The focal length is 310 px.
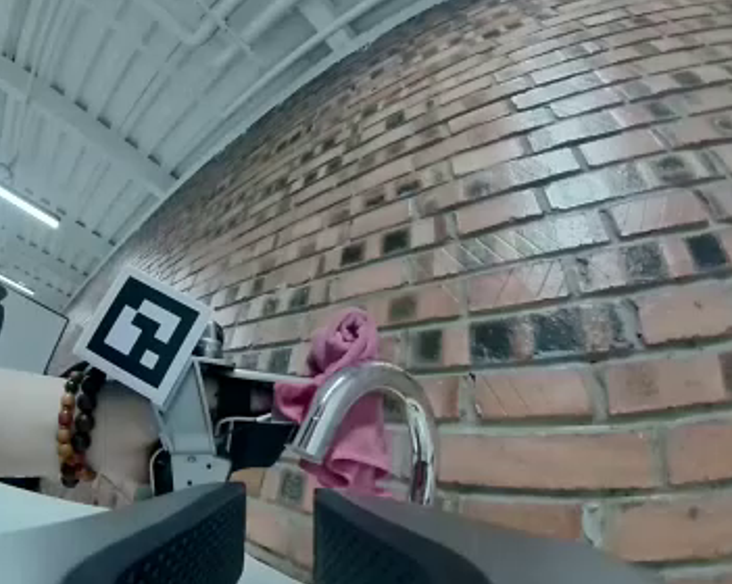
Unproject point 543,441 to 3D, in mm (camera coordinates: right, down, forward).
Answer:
(169, 129, 265)

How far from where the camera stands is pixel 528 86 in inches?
20.75

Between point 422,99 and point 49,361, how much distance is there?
3.275 meters

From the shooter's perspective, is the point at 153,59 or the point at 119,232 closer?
the point at 153,59

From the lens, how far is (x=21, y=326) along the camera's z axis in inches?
65.85

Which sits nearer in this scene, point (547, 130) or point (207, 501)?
point (207, 501)

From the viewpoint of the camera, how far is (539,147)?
447 mm

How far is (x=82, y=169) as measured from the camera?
202.5cm

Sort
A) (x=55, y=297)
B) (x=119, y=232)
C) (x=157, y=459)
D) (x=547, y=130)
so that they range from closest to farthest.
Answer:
(x=157, y=459), (x=547, y=130), (x=119, y=232), (x=55, y=297)

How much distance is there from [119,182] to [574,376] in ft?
10.491

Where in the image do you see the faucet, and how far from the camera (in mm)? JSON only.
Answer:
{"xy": [372, 376], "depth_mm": 198}

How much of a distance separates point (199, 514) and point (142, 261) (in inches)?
68.65

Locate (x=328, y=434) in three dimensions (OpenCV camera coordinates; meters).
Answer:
(-0.018, 0.077, 0.159)

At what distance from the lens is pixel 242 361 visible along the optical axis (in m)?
0.529

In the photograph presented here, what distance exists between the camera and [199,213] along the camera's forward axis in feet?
3.826

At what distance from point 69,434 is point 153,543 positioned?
147 millimetres

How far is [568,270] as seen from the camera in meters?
0.339

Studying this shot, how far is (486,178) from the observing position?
0.468 meters

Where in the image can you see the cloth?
(345, 345)
